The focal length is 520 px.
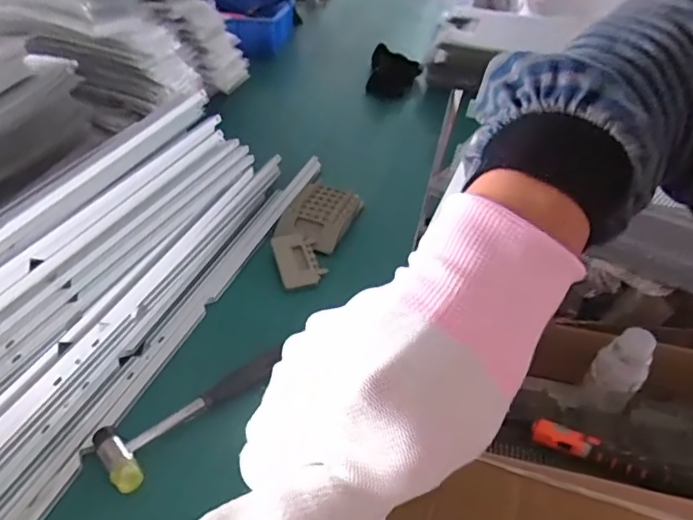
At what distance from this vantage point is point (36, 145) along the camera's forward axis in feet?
2.33

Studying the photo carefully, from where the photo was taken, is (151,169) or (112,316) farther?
(151,169)

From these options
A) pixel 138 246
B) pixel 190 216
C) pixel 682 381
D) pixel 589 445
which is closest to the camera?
pixel 138 246

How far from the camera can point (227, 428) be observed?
1.570ft

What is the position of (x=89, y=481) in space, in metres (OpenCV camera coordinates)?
(-0.220, 0.189, 0.430)

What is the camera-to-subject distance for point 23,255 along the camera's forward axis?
1.606 ft

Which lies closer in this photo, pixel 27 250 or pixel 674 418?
pixel 27 250

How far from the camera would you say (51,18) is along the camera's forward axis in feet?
2.68

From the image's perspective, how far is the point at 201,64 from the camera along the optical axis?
98.6 cm

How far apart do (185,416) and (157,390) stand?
11.1 centimetres

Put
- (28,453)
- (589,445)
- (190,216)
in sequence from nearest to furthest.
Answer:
(28,453) → (190,216) → (589,445)

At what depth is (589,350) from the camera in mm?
919

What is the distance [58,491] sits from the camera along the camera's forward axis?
423 millimetres

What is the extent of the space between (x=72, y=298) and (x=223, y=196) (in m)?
0.26

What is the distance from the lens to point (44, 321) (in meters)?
0.47

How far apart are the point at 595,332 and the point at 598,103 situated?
0.76 metres

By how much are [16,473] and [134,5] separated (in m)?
0.70

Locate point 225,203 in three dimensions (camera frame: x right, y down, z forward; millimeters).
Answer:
(-168, -78, 711)

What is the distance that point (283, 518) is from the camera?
0.506 ft

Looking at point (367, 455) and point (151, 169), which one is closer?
point (367, 455)

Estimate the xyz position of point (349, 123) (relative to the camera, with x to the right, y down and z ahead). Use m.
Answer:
(0.004, -0.292, 1.131)

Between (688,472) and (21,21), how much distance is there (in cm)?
123.5

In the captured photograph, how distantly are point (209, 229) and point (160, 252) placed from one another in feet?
0.29
